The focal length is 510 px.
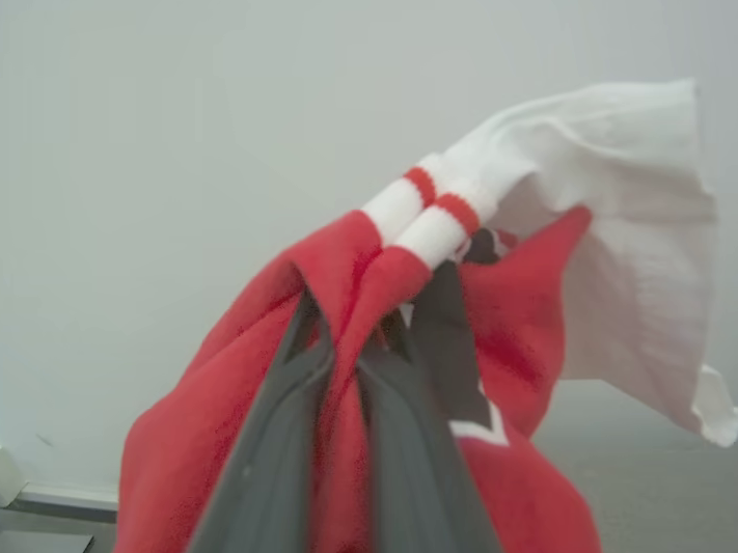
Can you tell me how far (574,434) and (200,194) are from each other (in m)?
0.429

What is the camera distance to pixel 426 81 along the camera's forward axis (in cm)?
39.9

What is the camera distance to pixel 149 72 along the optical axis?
425 millimetres

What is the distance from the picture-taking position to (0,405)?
2.000 feet

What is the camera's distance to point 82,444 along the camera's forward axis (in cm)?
61.5

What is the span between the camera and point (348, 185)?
43.9cm

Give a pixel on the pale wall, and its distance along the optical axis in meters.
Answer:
[190, 85], 0.425 meters

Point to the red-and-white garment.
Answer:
(521, 293)

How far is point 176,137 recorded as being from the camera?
1.456ft

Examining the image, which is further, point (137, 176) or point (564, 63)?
point (137, 176)

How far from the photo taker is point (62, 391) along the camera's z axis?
0.584 meters

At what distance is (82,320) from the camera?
1.766 feet

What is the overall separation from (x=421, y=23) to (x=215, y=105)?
185mm

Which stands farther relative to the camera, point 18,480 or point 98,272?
point 18,480

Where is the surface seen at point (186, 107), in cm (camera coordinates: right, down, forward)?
(-16.1, -15.0, 43.2)

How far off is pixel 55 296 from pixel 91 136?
0.193 metres

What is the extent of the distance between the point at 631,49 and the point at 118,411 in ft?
2.068

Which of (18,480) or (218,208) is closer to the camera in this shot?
(218,208)

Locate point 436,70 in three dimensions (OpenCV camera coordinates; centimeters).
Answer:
(5.3, -16.2, 39.4)
